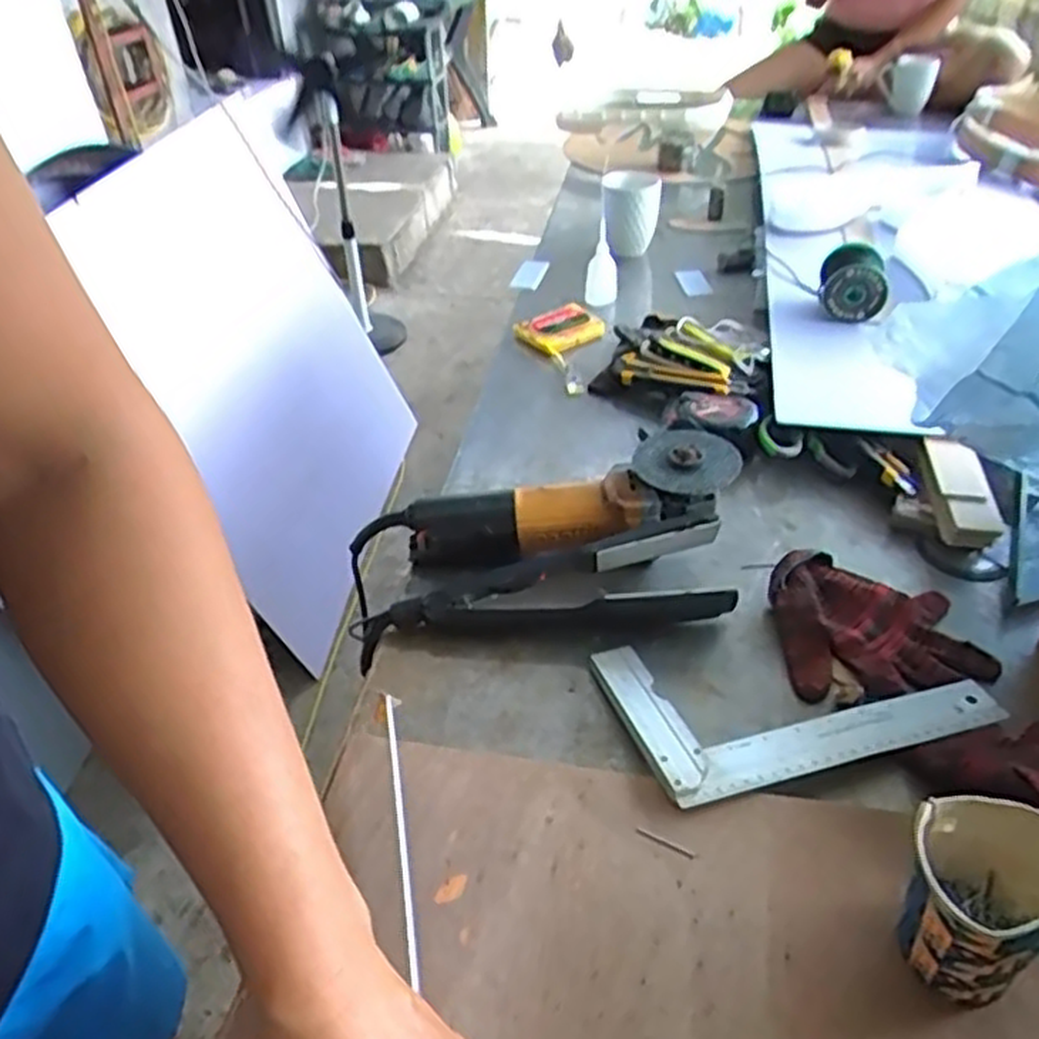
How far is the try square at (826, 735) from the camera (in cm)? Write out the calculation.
Endpoints: (591, 672), (1008, 714)
Physical size: about 30.0 cm
Size in pixels = sqrt((1008 - 591)^2 + (714 - 672)^2) = 419 px
Focal length: about 840 px
Distance = focal length * physical size / size in pixels = 840 * 30.0 / 419 = 60.1 cm
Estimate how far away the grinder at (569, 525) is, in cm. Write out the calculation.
Endpoints: (350, 570), (742, 457)
Physical size: about 35.0 cm
Size in pixels = sqrt((742 - 350)^2 + (570 - 457)^2) = 408 px
Distance = focal length * physical size / size in pixels = 840 * 35.0 / 408 = 72.1 cm
